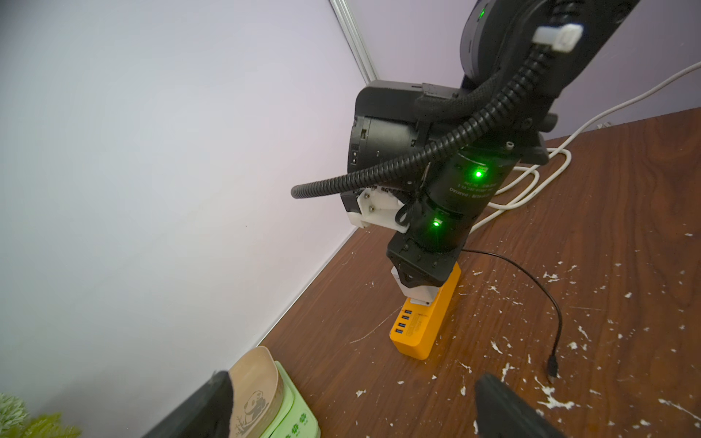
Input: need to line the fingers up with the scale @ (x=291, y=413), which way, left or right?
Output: Left
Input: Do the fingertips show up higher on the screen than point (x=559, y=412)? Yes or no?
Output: Yes
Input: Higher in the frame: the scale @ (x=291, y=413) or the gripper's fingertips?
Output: The gripper's fingertips
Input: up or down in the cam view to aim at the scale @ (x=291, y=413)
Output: Down
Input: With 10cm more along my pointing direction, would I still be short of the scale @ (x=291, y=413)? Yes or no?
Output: Yes
